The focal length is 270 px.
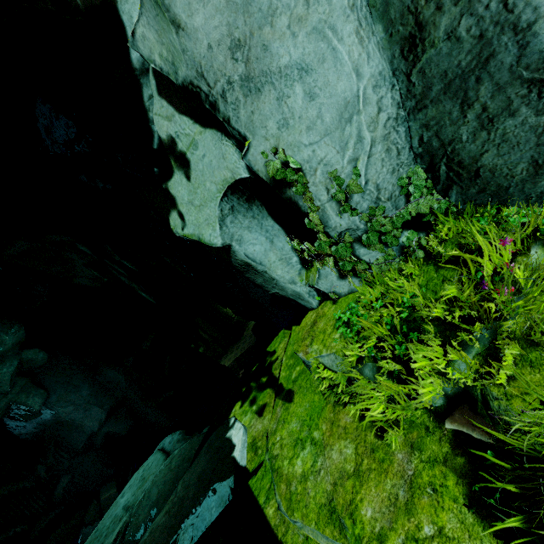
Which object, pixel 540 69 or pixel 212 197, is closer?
pixel 540 69

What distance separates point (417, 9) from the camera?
7.14 ft

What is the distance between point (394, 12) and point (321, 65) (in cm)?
67

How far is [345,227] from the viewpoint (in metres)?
3.29

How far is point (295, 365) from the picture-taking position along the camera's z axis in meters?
5.59

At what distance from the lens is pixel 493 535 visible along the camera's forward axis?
1.67m

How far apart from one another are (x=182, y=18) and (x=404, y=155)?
8.62ft

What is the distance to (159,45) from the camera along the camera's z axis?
120 inches

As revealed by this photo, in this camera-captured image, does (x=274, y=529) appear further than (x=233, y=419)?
No

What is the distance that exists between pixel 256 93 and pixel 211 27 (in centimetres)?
68

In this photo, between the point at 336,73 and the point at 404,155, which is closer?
the point at 336,73

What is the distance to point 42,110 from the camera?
14.7ft

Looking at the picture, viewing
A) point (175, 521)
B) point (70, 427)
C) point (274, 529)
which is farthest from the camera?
point (70, 427)

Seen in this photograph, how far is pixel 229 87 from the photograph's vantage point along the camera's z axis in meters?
2.90

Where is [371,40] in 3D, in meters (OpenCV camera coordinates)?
(0.92, -2.12, 2.49)

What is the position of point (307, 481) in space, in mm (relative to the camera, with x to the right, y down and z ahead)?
(455, 2702, 3508)

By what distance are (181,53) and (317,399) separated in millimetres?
4871

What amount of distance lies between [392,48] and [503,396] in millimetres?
3082

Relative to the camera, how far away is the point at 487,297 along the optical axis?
233cm

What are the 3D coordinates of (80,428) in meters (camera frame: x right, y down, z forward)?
(-11.69, 9.57, 16.59)

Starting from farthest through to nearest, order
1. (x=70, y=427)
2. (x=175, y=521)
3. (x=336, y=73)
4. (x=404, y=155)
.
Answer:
(x=70, y=427), (x=175, y=521), (x=404, y=155), (x=336, y=73)

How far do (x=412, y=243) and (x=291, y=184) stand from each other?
157cm

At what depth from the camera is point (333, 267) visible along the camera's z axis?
3.66m
